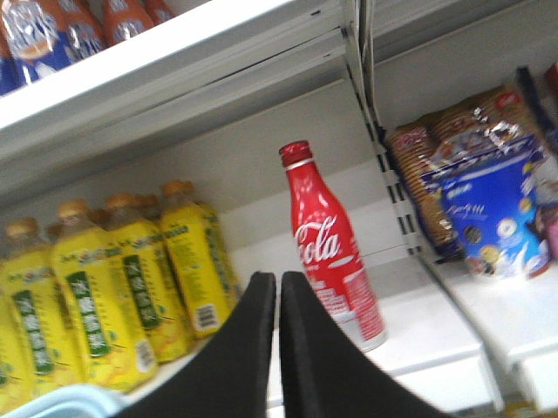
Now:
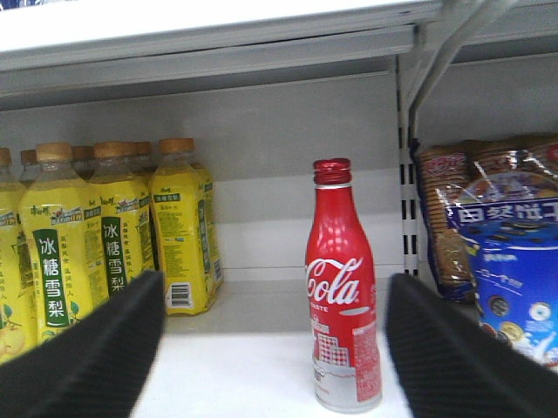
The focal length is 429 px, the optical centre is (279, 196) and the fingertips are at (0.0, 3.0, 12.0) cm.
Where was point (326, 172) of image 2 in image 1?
[289, 153]
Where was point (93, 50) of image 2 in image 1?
[83, 114]
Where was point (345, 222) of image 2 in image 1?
[315, 189]
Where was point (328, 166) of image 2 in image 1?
[289, 149]
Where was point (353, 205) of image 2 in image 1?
[319, 175]
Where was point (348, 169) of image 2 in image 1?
[307, 148]
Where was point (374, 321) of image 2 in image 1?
[361, 269]
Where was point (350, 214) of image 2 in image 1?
[318, 181]
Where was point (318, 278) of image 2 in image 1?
[304, 242]
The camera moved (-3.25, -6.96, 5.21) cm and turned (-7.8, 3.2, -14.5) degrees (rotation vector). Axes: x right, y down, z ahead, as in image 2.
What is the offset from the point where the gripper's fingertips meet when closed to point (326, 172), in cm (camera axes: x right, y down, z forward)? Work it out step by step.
In image 1: (289, 153)
Lens distortion: small
Without the rotation = (289, 153) rotated by (7.8, -3.2, 14.5) degrees = (283, 94)
Disparity in y = 94 - 172 = -78 px
Pixels from centre = 94 - 196 = -102 px
Depth = (focal length * move down - pixels from centre * move ahead) / disparity = (429 * (-6.96) - (-102) * 5.21) / (-78) = (-2985.84 - (-531.42)) / (-78) = -2454.42 / (-78) = 31.5 cm
Right of the camera = (x - centre x) * depth / focal length = (326 - 279) * 31.5 / 429 = 3.5 cm
Down from the camera = (y - centre y) * depth / focal length = (172 - 196) * 31.5 / 429 = -1.8 cm
From the fingertips = (right, down, depth) - fingertips = (3.5, -1.8, 31.5) - (0.0, 3.0, 12.0) = (3.5, -4.8, 19.5) cm
Is that point where the fingertips would close? no
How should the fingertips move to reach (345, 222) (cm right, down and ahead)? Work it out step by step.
In image 1: (315, 189)
Lens distortion: small
Without the rotation = (315, 189) rotated by (7.8, -3.2, 14.5) degrees = (299, 137)
Disparity in y = 137 - 222 = -85 px
Pixels from centre = 137 - 196 = -59 px
Depth = (focal length * move down - pixels from centre * move ahead) / disparity = (429 * (-6.96) - (-59) * 5.21) / (-85) = (-2985.84 - (-307.39)) / (-85) = -2678.45 / (-85) = 31.5 cm
Right of the camera = (x - centre x) * depth / focal length = (345 - 279) * 31.5 / 429 = 4.8 cm
Down from the camera = (y - centre y) * depth / focal length = (222 - 196) * 31.5 / 429 = 1.9 cm
From the fingertips = (right, down, depth) - fingertips = (4.8, 1.9, 31.5) - (0.0, 3.0, 12.0) = (4.8, -1.1, 19.5) cm
Is that point where the fingertips would close? no
